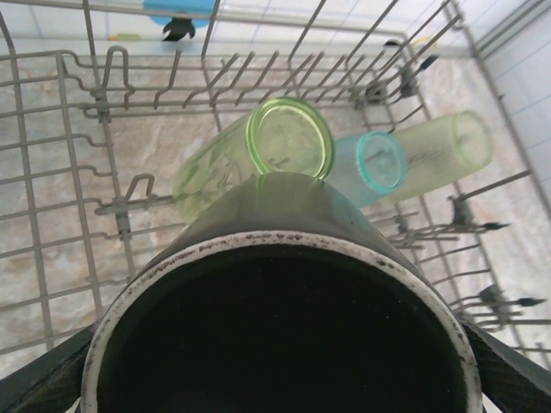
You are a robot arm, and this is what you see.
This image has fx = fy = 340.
From where the picture was taken, the spot at pixel (425, 83) is about 58 centimeters away.
From where the picture was taken, the spot at pixel (202, 140) is about 39 centimeters away.
The camera is separated from the spot at pixel (390, 210) by 44 centimeters.
From where the picture was taken, the spot at pixel (489, 391) is about 7 centimeters away.
